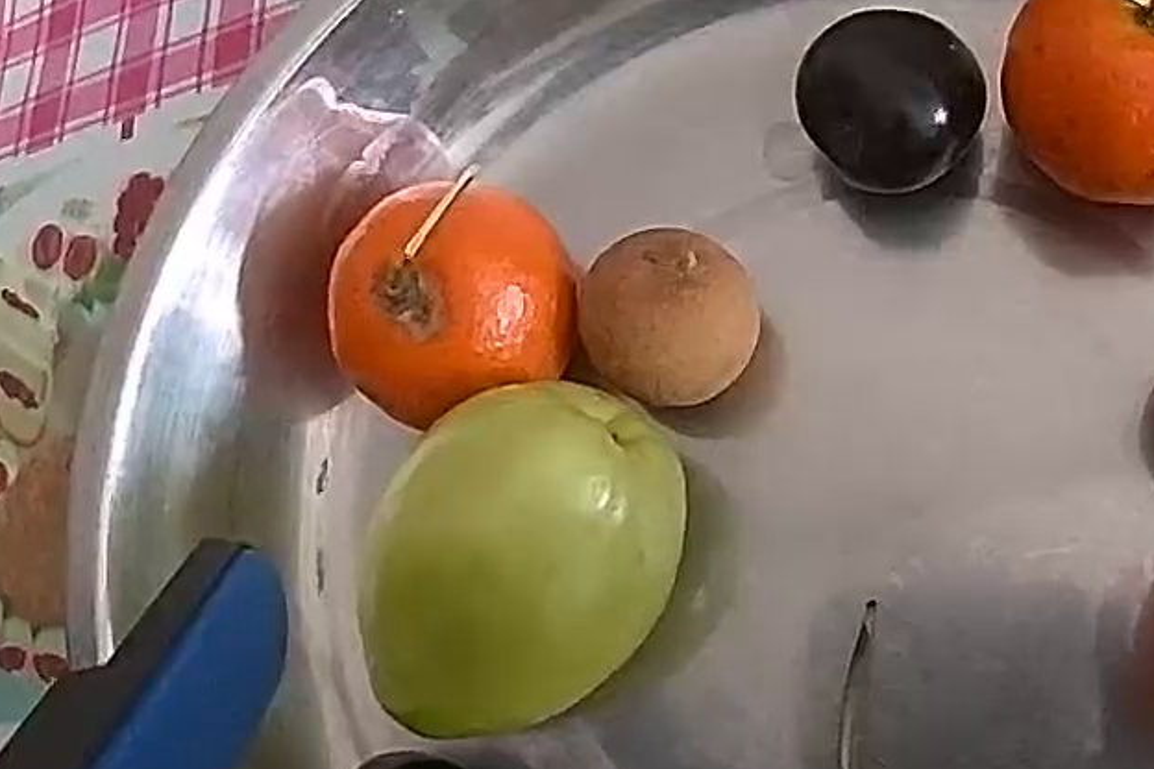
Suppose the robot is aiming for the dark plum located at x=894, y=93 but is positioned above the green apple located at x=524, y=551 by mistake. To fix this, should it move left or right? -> right
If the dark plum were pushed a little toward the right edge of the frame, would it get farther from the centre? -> yes
